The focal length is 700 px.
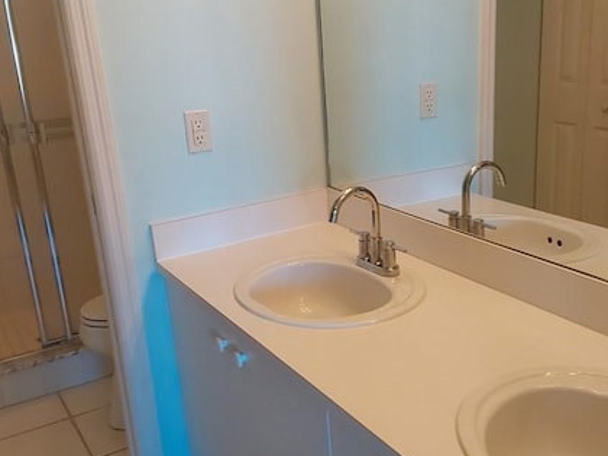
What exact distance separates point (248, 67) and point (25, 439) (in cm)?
156

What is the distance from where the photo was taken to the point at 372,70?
2.04m

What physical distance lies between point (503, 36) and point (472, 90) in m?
0.19

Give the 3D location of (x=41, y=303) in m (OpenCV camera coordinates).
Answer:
(-1.13, 0.32, 3.09)

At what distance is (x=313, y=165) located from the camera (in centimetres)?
213

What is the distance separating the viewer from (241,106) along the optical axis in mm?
1958

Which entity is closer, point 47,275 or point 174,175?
point 174,175

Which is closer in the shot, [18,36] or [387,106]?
[387,106]

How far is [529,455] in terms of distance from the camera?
3.67 feet

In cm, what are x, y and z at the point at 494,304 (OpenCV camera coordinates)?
(41, 16, 148)

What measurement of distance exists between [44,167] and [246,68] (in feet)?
5.21

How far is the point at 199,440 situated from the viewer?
1.99 metres

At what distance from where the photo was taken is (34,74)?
3.08 m

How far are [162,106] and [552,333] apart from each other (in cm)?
112

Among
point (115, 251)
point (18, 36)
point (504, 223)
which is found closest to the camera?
point (504, 223)

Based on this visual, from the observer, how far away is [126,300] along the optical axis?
1.92 meters

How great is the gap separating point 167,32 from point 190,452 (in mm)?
1200

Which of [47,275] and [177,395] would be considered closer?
[177,395]

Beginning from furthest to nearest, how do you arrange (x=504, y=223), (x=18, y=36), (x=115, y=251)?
(x=18, y=36) > (x=115, y=251) > (x=504, y=223)

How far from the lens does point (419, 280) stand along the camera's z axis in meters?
1.63

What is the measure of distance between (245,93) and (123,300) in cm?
65

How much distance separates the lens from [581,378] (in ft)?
3.68

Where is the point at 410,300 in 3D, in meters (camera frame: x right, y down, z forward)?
(0.23, 0.16, 1.51)
